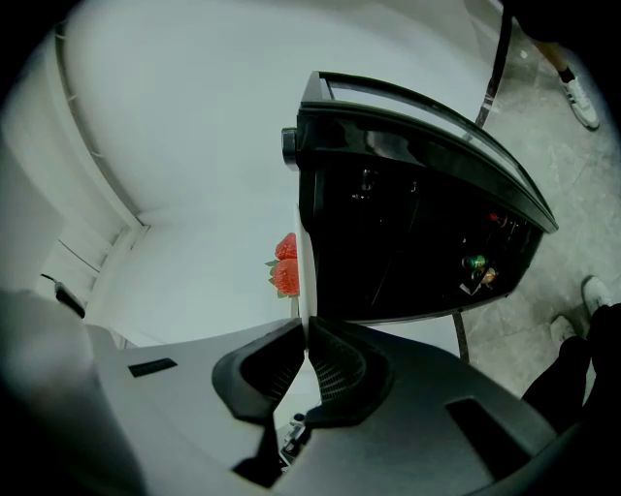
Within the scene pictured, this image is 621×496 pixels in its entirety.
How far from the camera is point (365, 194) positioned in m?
0.229

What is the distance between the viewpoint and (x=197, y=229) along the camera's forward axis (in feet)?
3.327

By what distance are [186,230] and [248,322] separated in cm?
94.9

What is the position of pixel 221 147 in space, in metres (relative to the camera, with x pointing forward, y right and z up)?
(0.634, -0.475, 0.542)

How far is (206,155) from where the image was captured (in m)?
0.655

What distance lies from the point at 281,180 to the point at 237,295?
714 mm

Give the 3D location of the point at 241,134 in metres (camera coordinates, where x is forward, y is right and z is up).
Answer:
(0.589, -0.343, 0.571)

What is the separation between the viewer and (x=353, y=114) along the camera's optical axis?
0.320ft

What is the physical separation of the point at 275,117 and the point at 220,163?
1.338 feet

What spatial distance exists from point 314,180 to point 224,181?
886 mm

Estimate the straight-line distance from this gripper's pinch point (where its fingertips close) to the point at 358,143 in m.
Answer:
0.166

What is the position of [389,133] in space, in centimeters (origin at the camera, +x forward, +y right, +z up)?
(11.0, 7.8, 11.1)

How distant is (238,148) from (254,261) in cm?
65.4

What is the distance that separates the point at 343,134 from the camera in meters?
0.115

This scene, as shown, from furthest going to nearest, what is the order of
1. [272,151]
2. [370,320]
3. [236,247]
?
[236,247]
[272,151]
[370,320]

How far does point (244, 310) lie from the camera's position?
712 mm

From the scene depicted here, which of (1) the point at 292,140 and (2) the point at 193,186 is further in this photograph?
(2) the point at 193,186

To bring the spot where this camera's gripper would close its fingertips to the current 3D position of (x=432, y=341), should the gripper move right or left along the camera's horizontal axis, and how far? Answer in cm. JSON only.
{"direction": "right", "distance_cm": 70.8}

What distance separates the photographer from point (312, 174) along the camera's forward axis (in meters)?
0.176

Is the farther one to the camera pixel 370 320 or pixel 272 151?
pixel 272 151

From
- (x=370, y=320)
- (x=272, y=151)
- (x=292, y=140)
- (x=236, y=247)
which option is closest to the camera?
(x=292, y=140)

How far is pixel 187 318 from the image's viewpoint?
2.169 ft

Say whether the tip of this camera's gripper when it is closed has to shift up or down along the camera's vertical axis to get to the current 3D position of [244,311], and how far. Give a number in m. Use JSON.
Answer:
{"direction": "down", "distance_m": 0.290}

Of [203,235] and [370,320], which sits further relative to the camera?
[203,235]

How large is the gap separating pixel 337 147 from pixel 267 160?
0.739m

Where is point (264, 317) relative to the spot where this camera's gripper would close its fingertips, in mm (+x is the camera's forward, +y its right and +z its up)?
(591, -225, -309)

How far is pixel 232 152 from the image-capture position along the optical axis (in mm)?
663
